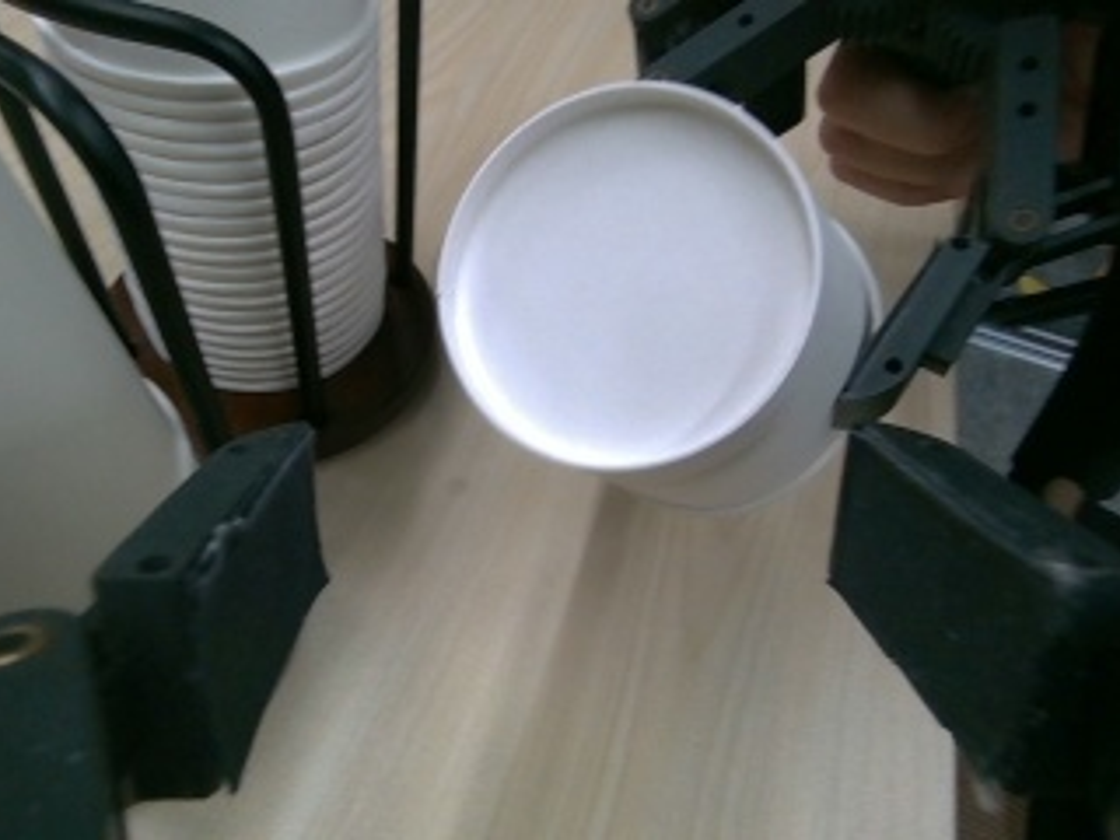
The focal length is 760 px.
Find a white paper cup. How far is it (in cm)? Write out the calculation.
Position in the image: (656, 281)
Edge pixels: (590, 470), (733, 105)
Apparent size = sqrt((733 - 590)^2 + (470 - 105)^2) = 392 px
True size ≈ 5.3 cm
Distance from the camera = focal length * true size / apparent size = 760 * 5.3 / 392 = 10.3 cm
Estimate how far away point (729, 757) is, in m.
0.190
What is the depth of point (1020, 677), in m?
0.068
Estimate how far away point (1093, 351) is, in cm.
39.8
